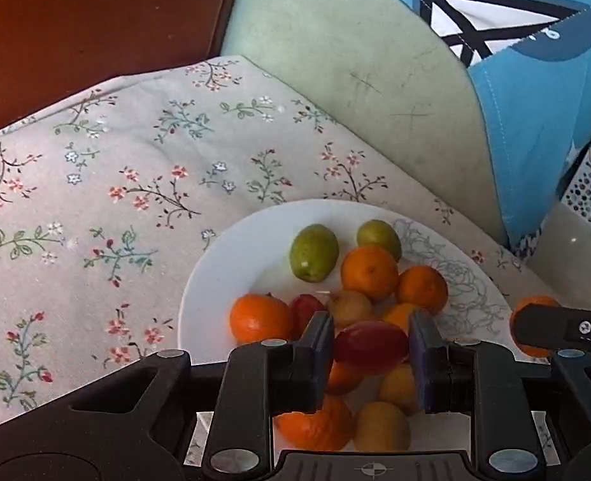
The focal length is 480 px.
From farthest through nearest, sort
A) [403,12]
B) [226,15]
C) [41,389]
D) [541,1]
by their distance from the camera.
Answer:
[226,15] > [403,12] > [541,1] > [41,389]

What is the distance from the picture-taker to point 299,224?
11.53 inches

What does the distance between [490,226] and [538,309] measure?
0.177 metres

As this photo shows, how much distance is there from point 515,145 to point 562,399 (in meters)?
0.259

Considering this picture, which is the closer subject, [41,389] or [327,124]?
[41,389]

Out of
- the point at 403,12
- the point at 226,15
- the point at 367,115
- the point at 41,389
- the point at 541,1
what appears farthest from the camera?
the point at 226,15

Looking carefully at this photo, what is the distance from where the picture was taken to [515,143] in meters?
0.297

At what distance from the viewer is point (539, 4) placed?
0.815 ft

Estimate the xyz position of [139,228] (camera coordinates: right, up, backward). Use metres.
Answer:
(-0.094, 0.006, -0.275)

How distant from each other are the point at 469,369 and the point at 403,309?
14.4cm

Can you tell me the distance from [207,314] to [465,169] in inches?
8.52

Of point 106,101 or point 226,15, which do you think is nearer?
point 106,101

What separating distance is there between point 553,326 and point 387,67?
24.3 centimetres

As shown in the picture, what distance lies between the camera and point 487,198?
334 millimetres

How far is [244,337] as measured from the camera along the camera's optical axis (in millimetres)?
223

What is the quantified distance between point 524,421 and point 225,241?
0.214 m

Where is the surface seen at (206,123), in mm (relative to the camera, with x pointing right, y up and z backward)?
(-69, 87, -350)

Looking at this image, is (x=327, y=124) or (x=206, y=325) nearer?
(x=206, y=325)

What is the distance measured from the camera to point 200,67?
1.295ft

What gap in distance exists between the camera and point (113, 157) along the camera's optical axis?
301mm

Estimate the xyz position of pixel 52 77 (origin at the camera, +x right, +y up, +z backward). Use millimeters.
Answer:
(-183, 113, -303)

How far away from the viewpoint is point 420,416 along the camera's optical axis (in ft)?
0.756

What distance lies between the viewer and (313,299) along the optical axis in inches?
9.73
